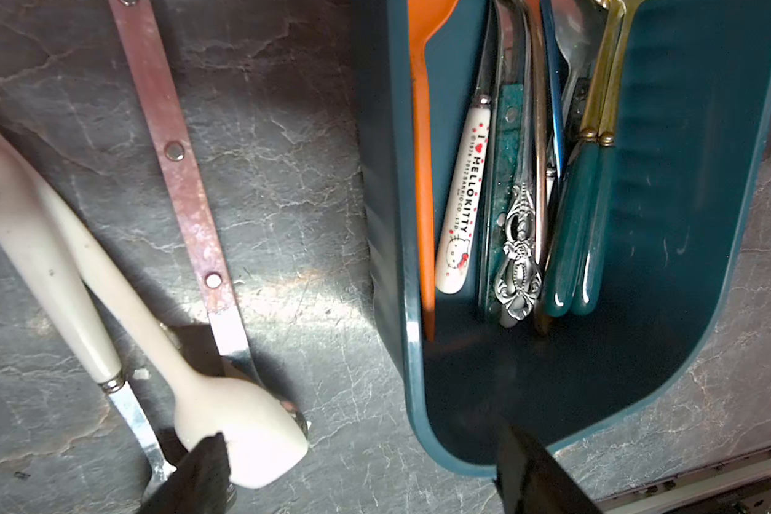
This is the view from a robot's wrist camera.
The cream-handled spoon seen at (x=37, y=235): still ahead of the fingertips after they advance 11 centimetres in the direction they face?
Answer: No.
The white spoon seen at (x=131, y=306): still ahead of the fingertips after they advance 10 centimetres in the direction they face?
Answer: No.
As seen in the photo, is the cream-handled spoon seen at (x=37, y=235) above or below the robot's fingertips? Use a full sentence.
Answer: In the photo, the cream-handled spoon seen at (x=37, y=235) is above the robot's fingertips.
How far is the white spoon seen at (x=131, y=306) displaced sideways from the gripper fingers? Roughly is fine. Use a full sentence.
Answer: The lateral offset of the white spoon seen at (x=131, y=306) from the gripper fingertips is 0.08 metres to the left.
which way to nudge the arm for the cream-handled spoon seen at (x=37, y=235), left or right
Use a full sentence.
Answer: The cream-handled spoon seen at (x=37, y=235) is positioned to the gripper's left.
